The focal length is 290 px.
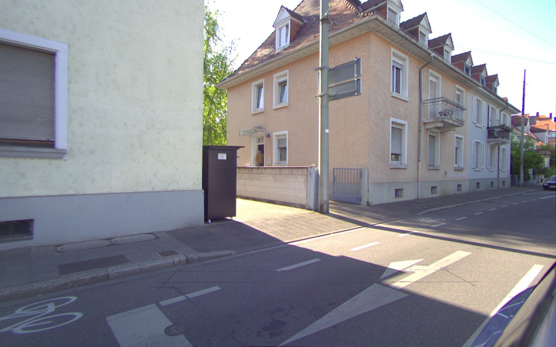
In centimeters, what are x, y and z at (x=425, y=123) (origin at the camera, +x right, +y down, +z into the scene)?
(815, -243, 1552)

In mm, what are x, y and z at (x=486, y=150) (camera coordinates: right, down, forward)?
(16693, -1485, 22621)

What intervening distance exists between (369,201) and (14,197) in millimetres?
11006

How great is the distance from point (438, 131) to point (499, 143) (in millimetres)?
12656

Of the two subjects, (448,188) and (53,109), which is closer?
(53,109)

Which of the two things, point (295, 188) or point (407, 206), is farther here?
point (407, 206)

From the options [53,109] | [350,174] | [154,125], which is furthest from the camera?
[350,174]

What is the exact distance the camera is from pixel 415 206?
38.6ft

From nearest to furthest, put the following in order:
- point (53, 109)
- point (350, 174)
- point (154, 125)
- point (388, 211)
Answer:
point (53, 109) < point (154, 125) < point (388, 211) < point (350, 174)

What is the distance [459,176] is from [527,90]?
822 inches

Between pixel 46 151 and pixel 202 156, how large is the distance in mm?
3069

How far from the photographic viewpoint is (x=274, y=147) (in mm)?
16880

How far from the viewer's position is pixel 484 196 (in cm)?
1652

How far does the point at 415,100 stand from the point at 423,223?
8.53 meters

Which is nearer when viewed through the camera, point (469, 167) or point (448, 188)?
point (448, 188)

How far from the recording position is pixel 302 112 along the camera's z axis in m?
15.1

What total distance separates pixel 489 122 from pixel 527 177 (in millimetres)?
15981

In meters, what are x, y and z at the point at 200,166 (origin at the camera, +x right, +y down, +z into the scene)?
(-1.84, -0.08, 7.19)

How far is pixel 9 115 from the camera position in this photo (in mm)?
5021

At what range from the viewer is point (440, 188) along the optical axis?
16.8 metres

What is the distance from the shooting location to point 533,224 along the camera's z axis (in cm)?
838

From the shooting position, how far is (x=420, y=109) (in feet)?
49.3

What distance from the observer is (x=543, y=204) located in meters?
13.6
